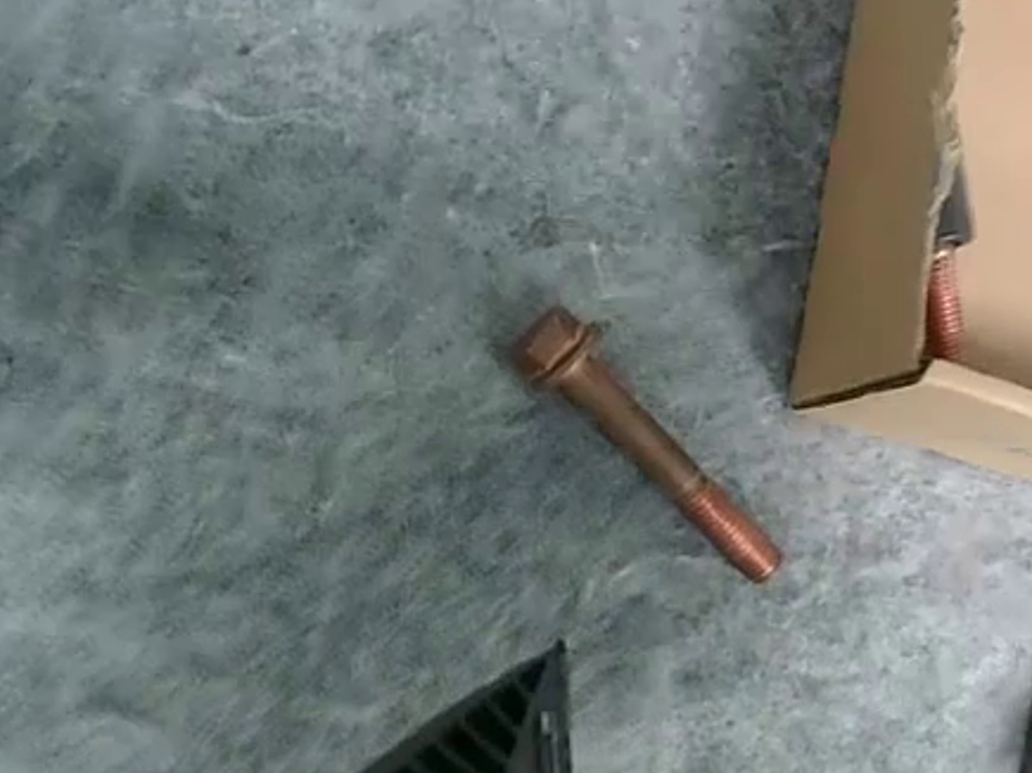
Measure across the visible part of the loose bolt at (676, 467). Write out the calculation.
Real span ~ 7.5 cm
Edge pixels: (534, 325), (777, 568)
Span in the image = sqrt((777 - 534)**2 + (568 - 325)**2) = 344 px
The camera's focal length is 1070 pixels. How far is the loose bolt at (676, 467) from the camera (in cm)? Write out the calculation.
Distance from the camera = focal length * real span / span in the image = 1070 * 7.5 / 344 = 23.3 cm
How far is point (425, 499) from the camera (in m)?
0.22
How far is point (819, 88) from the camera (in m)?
0.25
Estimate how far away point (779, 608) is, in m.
0.24
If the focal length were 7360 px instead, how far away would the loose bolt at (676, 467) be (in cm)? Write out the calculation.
Distance from the camera = focal length * real span / span in the image = 7360 * 7.5 / 344 = 160.5 cm
